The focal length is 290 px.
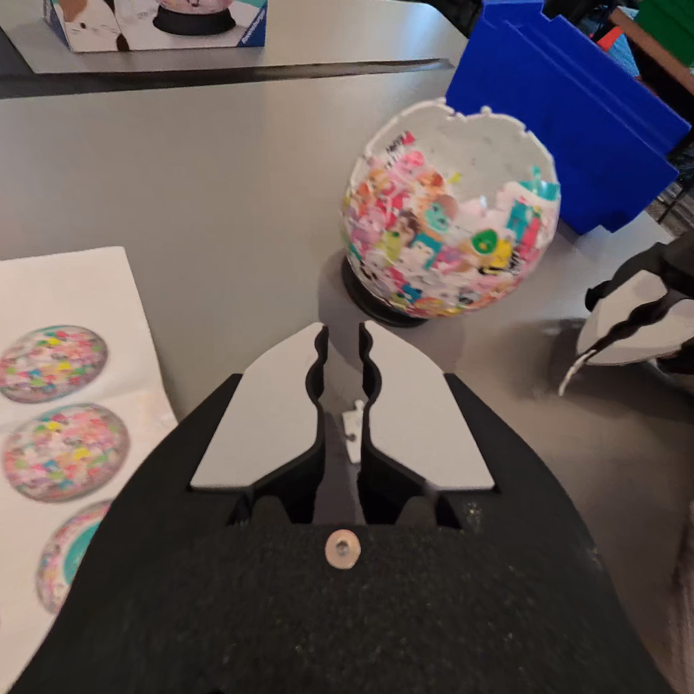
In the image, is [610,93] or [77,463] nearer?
[77,463]

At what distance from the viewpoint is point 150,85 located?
254mm

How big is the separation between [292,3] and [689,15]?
147.9cm

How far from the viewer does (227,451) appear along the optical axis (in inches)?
2.74

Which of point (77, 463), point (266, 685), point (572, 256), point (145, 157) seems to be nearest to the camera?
point (266, 685)

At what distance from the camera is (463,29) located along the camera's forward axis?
2.448 m

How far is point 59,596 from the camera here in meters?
0.123

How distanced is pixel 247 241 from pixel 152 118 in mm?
138

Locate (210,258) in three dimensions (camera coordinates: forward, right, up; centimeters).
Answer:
(20.7, -9.7, 6.3)

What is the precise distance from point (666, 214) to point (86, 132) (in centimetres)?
335.6

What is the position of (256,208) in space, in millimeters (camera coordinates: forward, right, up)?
(239, -74, 114)

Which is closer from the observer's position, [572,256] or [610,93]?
[572,256]

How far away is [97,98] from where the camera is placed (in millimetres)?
230

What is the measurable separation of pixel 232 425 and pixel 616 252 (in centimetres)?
54.9

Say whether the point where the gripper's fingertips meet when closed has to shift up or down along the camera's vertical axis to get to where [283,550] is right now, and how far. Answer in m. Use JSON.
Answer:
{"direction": "down", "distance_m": 0.044}

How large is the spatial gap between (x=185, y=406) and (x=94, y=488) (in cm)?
5.2

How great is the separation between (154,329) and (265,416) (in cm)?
14.0

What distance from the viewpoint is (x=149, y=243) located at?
0.197 metres

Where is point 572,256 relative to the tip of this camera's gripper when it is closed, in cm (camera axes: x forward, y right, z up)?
(22.4, 28.5, 10.4)

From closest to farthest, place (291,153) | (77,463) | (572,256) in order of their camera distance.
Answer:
1. (77,463)
2. (291,153)
3. (572,256)

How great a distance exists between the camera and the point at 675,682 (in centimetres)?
18.8

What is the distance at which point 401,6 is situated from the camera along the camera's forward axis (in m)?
0.515

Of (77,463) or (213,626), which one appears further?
(77,463)

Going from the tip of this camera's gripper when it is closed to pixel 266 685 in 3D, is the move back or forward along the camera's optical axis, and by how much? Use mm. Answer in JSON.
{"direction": "back", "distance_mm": 107}

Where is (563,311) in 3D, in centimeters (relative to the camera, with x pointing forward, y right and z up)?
(31.6, 23.5, 3.9)

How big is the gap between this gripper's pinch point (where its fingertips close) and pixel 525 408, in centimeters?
19.4

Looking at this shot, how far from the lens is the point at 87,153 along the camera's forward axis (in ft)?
0.685
